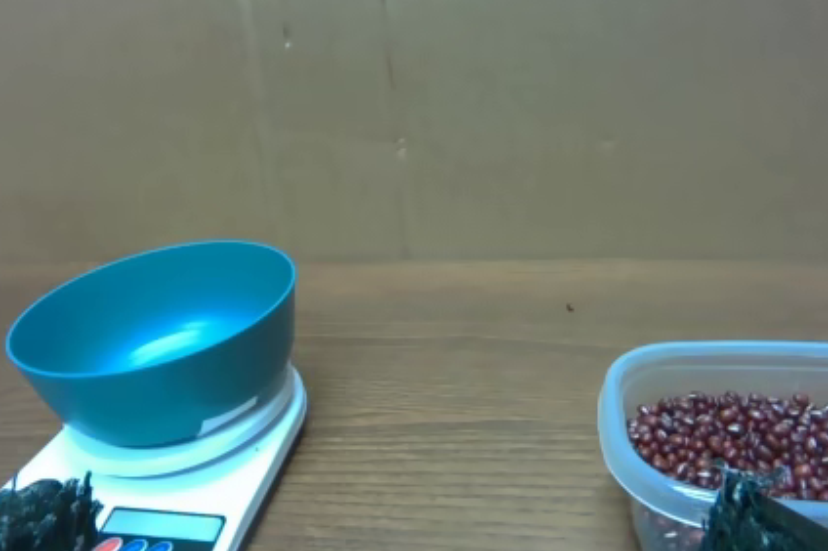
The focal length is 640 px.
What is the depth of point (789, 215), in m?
0.551
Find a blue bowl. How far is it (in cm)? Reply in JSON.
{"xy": [149, 346], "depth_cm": 44.1}
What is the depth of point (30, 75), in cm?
67.1
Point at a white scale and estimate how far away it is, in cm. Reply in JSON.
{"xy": [184, 493], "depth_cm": 34.0}
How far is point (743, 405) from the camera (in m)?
0.318
